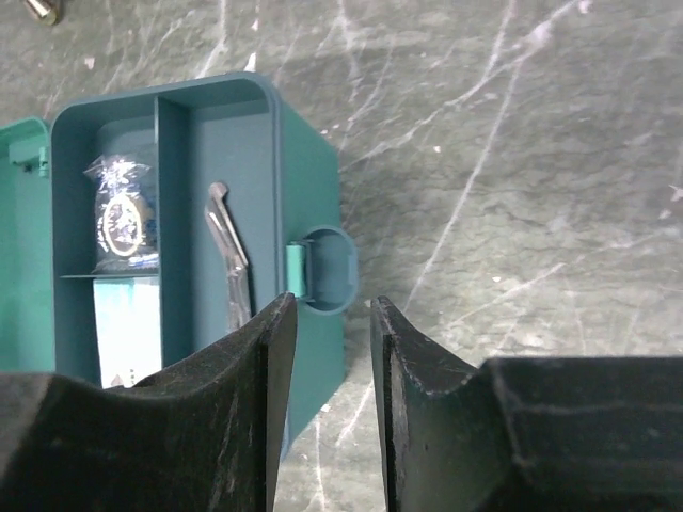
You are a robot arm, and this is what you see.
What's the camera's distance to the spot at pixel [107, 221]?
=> approx. 9.9 inches
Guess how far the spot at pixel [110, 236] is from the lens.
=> approx. 10.0 inches
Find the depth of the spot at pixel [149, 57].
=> approx. 15.4 inches
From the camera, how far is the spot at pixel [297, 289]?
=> approx. 8.6 inches
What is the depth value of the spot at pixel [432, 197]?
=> approx. 12.7 inches
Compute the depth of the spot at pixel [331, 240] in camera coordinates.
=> approx. 9.3 inches
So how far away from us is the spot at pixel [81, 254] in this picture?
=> approx. 10.5 inches
